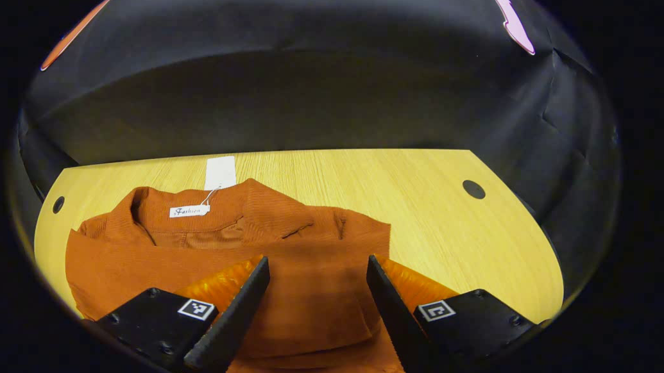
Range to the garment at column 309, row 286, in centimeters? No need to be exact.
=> 16
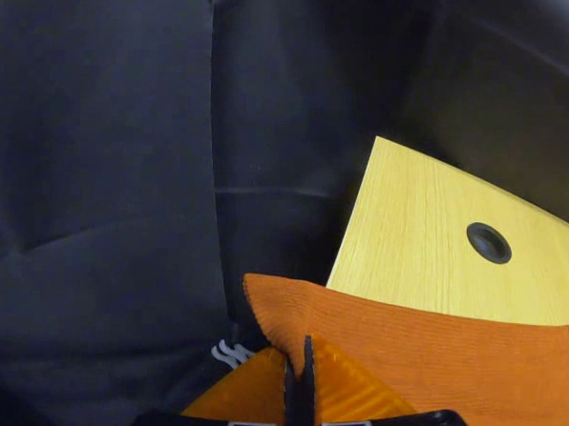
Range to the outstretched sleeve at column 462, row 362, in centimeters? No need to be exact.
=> 14
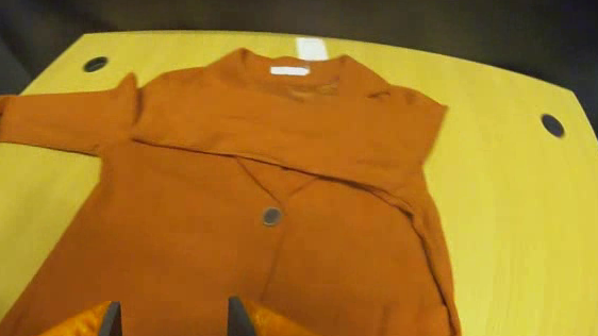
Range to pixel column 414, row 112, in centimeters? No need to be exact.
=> 48
